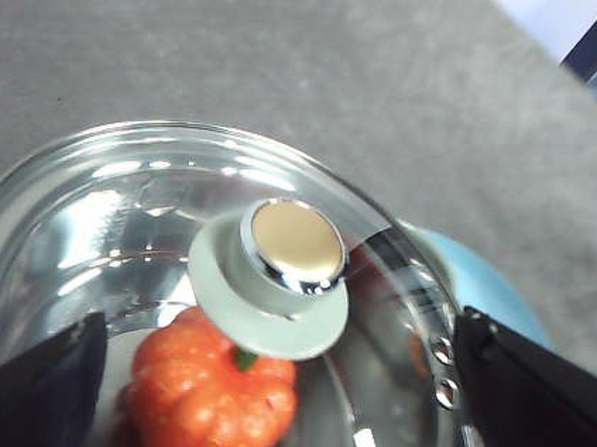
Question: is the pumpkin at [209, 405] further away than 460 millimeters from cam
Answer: no

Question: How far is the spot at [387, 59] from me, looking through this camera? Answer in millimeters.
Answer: approx. 793 millimeters

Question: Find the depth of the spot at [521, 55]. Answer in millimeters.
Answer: approx. 986 millimeters

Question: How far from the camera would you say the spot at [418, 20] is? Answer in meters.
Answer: approx. 0.910 meters

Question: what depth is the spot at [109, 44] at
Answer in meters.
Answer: approx. 0.581 meters

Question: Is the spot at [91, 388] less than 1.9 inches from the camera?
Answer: no

